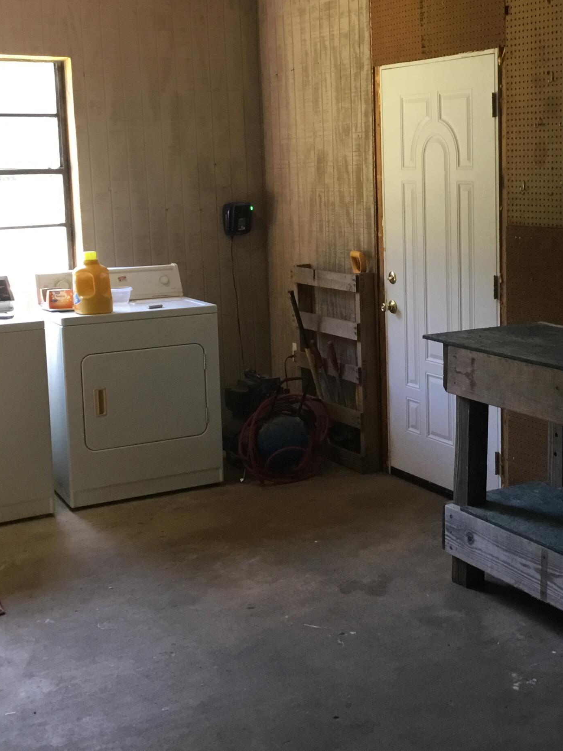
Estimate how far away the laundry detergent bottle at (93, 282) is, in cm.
523.5
